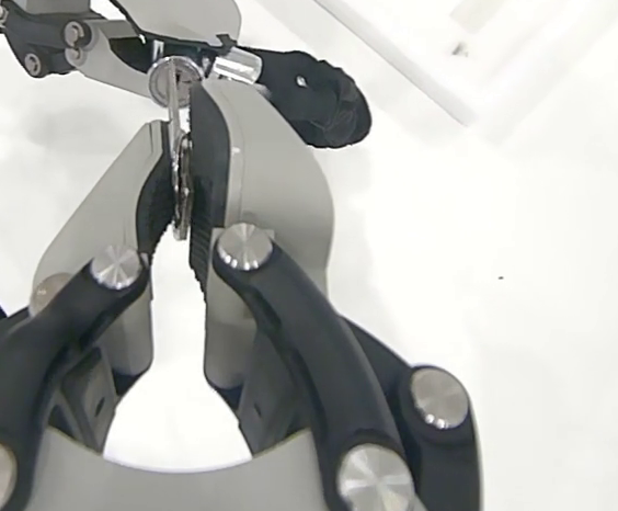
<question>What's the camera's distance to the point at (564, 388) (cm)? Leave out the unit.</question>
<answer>47.1</answer>
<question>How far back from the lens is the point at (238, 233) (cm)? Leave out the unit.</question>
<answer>8.7</answer>
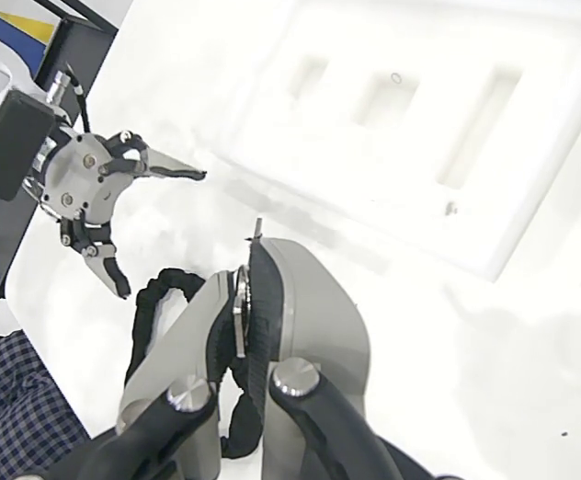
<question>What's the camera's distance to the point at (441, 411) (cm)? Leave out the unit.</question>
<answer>33.9</answer>
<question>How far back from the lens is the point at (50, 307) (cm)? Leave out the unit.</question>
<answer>65.1</answer>
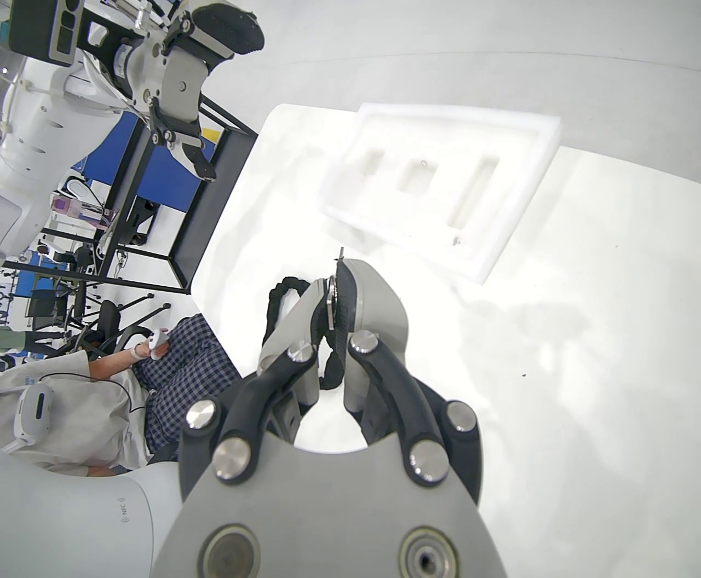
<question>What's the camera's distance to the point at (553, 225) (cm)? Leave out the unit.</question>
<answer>29.3</answer>
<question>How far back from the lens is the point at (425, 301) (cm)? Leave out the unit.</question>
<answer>37.0</answer>
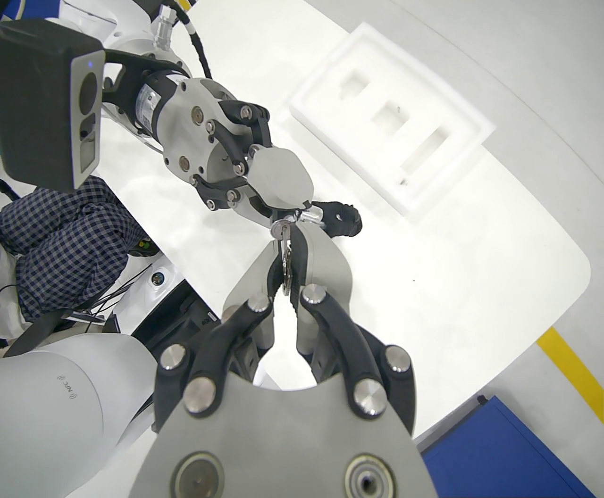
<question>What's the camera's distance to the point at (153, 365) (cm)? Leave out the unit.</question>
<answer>47.9</answer>
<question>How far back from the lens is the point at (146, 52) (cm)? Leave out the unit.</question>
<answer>16.2</answer>
